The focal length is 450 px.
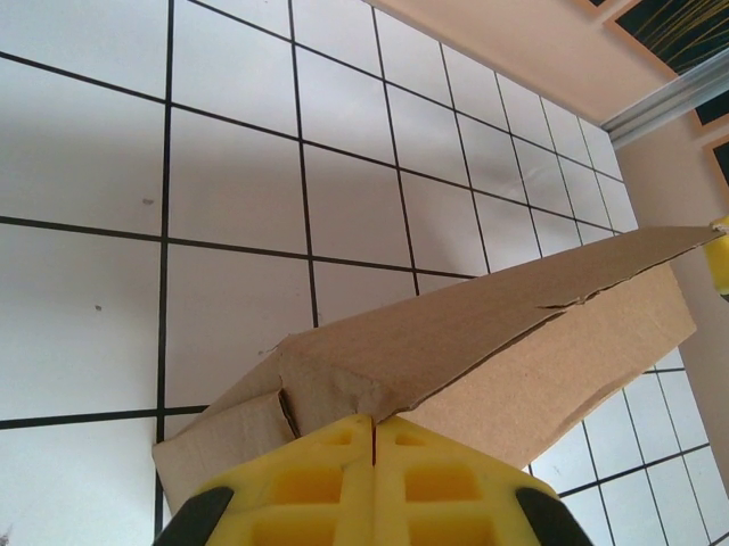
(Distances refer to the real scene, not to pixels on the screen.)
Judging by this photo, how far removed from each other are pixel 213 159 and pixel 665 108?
764mm

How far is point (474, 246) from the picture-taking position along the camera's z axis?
0.443 metres

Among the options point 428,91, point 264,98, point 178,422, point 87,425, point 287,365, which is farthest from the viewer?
point 428,91

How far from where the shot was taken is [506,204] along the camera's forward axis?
50.1 centimetres

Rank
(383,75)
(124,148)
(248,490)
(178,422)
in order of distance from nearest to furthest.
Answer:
(248,490)
(178,422)
(124,148)
(383,75)

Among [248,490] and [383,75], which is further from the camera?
[383,75]

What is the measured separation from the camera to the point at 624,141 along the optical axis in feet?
2.587

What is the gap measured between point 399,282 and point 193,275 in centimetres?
16.4

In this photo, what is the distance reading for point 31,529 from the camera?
7.70 inches

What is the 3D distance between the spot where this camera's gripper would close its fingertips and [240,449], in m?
0.074

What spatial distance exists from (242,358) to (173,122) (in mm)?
164

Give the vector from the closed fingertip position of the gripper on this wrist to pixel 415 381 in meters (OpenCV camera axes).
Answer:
(0.010, -0.011, 0.003)

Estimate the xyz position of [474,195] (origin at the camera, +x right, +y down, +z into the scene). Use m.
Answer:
(0.117, -0.084, 0.471)

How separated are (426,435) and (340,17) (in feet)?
1.487

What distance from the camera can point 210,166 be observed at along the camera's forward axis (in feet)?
0.996

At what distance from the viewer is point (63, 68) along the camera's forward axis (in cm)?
26.8

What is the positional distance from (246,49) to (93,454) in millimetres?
303

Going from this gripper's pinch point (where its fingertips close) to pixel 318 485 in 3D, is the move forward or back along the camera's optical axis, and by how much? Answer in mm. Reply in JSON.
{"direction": "back", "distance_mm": 21}

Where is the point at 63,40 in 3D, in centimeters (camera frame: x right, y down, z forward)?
(-18.3, -14.4, 27.3)

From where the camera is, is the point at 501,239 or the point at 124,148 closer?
the point at 124,148

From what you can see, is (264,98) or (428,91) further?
(428,91)

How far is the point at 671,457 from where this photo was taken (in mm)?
531

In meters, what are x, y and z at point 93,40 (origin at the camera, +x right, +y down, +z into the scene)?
(-0.171, -0.150, 0.284)

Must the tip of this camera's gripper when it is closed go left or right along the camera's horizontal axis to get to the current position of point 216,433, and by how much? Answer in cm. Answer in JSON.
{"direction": "left", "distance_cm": 5.4}

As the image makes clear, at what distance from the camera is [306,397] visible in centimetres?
12.0

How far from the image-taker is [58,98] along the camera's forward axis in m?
0.260

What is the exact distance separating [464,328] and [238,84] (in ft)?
0.950
